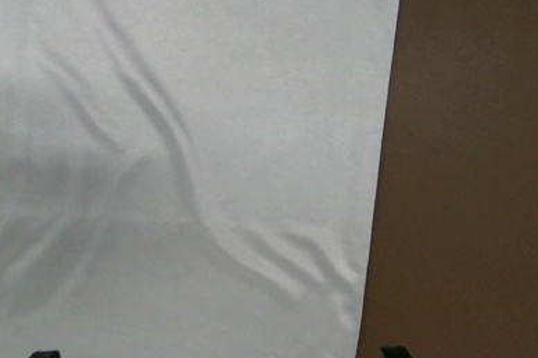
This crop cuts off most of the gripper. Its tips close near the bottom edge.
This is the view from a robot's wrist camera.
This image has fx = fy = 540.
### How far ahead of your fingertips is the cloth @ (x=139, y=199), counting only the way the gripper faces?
about 42.9 cm

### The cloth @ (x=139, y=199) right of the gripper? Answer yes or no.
no

